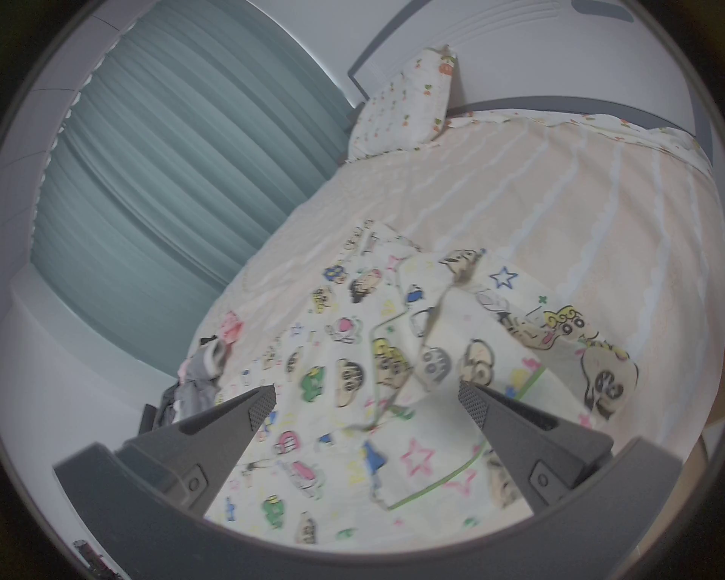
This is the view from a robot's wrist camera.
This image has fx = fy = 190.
Relative to the camera, the surface at column 466, row 206 sits at a depth of 9.9 in.
From where the picture was taken, the surface at column 431, row 328 is about 7.4 in away.
The Euclidean distance from the surface at column 466, row 206 to the surface at column 422, row 444 measures 11.5 in.
The surface at column 333, row 316 appears at a camera distance of 11.5 in.
Of the surface at column 219, row 340 and the surface at column 324, row 457, the camera is farther from the surface at column 219, row 340.
From where the picture was taken, the surface at column 342, row 144 is about 51.0 in away.
By my estimate, the surface at column 422, row 444 is 4.5 in from the camera.
